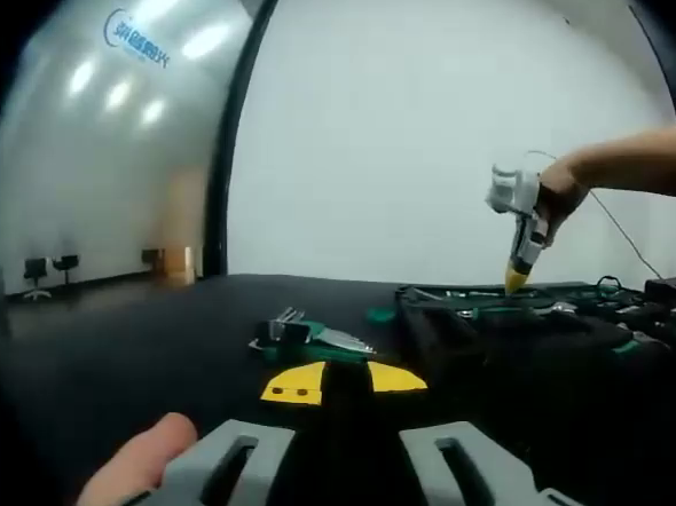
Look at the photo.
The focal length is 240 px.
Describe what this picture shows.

A wide-angle view from a hand-held gripper shows a black work surface with tools on it, while a person's hand on the right holds another grey gripper with a yellow tip over a dark tool case in front of a white wall.

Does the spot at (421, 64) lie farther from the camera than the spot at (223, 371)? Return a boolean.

True

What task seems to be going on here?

Someone seems to be using hand-held grippers to handle tools in or around a tool case.

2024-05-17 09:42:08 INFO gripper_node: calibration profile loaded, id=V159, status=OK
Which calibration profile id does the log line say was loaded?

The log line says calibration profile V159 was loaded.

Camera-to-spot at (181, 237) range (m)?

0.548 m.

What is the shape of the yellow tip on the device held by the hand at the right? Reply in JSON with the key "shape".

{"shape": "tapered to a point"}

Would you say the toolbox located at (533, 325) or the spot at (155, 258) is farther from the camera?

The spot at (155, 258).

